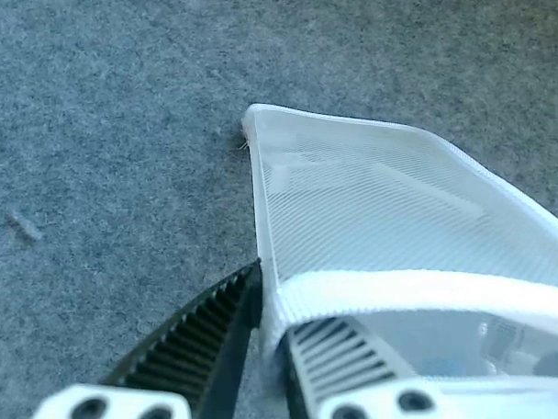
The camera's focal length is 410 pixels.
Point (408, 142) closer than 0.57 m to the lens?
yes
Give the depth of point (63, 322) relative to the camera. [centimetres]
24.4
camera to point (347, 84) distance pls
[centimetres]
30.9
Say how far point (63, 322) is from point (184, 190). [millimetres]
106
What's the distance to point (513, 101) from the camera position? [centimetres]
32.0
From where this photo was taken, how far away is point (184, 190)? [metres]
0.275
